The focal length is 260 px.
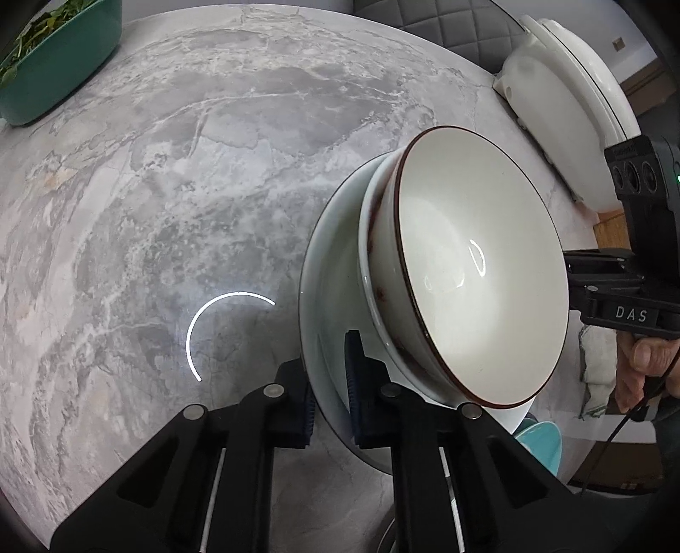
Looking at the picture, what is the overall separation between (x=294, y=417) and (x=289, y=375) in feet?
0.066

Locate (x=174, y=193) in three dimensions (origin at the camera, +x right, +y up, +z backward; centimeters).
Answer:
(-10.1, 5.2, -14.3)

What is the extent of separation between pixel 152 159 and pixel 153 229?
0.056 m

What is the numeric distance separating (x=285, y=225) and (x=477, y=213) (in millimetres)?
112

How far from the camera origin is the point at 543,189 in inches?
11.30

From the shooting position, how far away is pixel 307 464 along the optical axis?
134 mm

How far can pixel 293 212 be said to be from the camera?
0.163 metres

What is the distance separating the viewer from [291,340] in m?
0.148

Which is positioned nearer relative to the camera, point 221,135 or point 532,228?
point 532,228

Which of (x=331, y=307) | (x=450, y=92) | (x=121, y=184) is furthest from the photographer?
(x=450, y=92)

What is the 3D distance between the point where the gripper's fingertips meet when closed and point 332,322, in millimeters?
32

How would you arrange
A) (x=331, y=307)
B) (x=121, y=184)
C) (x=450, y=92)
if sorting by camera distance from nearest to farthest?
1. (x=331, y=307)
2. (x=121, y=184)
3. (x=450, y=92)

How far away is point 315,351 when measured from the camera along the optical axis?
0.322 ft

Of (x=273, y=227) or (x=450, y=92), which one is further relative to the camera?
(x=450, y=92)

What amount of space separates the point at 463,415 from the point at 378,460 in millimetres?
49

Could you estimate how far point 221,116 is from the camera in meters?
0.162

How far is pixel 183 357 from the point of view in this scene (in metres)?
0.127

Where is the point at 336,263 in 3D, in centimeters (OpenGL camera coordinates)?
(0.2, 0.4, -10.7)

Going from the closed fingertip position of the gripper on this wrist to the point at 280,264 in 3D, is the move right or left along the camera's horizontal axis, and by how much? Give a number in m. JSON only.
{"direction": "left", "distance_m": 0.030}

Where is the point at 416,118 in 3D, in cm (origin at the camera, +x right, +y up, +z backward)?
(8.5, 15.6, -22.1)

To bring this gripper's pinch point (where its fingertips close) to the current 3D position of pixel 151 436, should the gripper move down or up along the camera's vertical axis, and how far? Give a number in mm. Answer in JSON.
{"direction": "down", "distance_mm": 64}

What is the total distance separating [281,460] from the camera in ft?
0.427

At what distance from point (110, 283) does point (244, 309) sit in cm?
9.1

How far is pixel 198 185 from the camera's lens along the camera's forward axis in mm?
148

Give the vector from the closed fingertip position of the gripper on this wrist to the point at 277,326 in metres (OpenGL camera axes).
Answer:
(-0.031, 0.005, -0.017)

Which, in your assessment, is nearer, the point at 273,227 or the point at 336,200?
the point at 336,200

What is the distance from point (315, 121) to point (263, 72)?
0.080 metres
